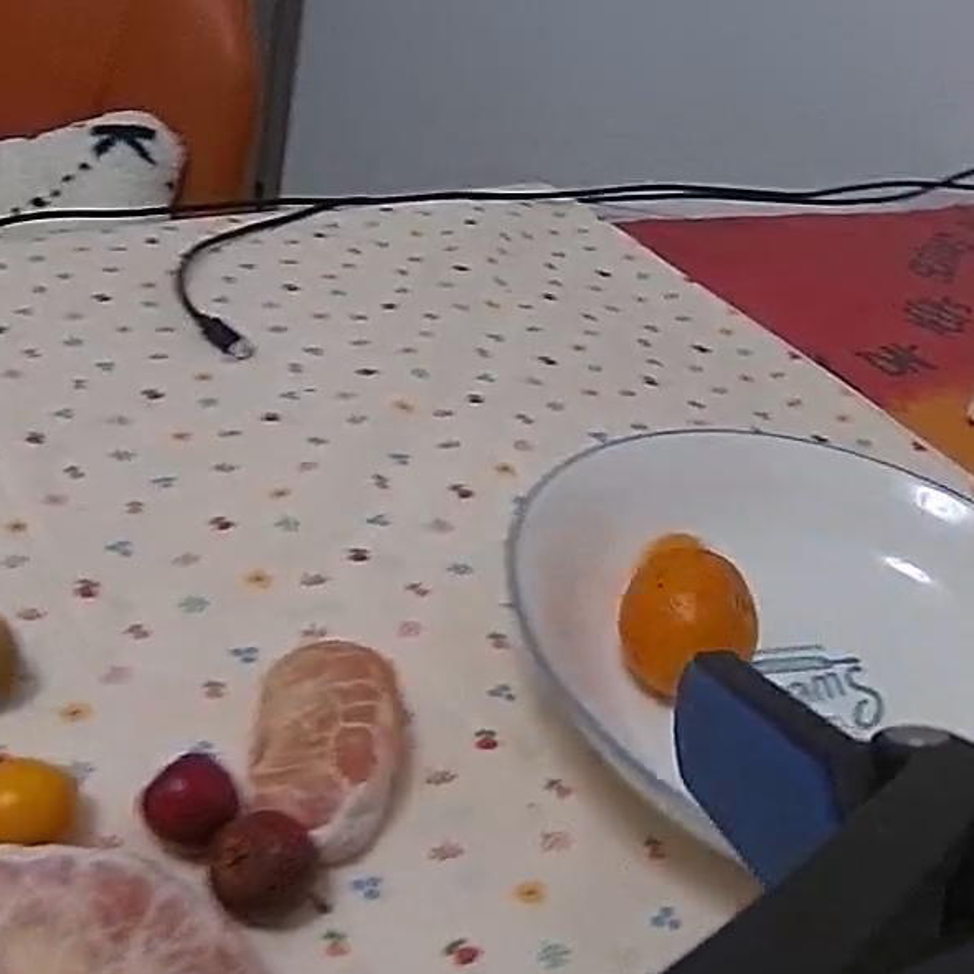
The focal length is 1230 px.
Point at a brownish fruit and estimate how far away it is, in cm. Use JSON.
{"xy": [261, 857], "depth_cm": 25.2}
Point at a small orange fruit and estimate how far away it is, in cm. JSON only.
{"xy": [23, 804], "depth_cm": 25.9}
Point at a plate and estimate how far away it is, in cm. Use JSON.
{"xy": [913, 603], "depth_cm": 37.8}
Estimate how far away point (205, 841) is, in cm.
26.5
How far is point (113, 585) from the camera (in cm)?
35.9
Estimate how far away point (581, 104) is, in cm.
140.0
